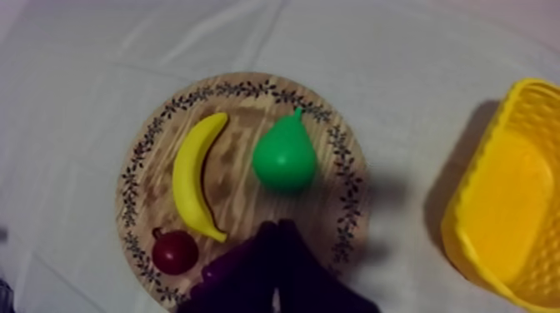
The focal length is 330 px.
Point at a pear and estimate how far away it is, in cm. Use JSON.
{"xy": [284, 157], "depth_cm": 31.2}
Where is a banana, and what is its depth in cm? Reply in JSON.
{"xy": [193, 209], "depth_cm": 32.9}
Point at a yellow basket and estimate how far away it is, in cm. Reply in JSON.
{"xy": [500, 224], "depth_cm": 31.6}
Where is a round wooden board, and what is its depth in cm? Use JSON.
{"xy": [257, 96], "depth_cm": 38.0}
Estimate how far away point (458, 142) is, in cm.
34.9
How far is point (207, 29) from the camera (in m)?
0.429
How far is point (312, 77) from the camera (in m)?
0.389
